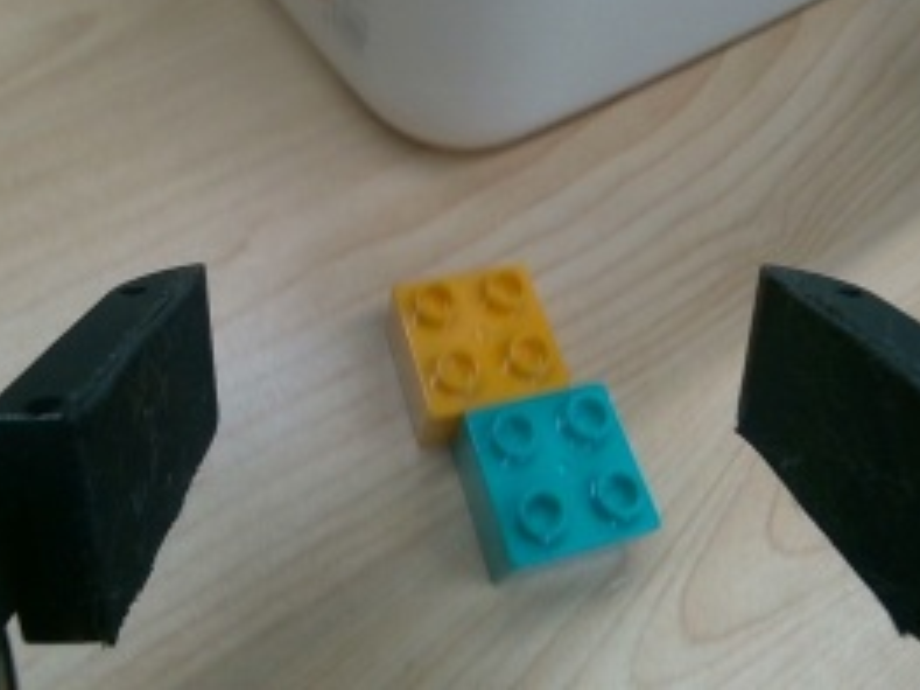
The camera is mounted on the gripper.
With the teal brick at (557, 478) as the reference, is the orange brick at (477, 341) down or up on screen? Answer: up
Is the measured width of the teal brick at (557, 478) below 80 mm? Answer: Yes
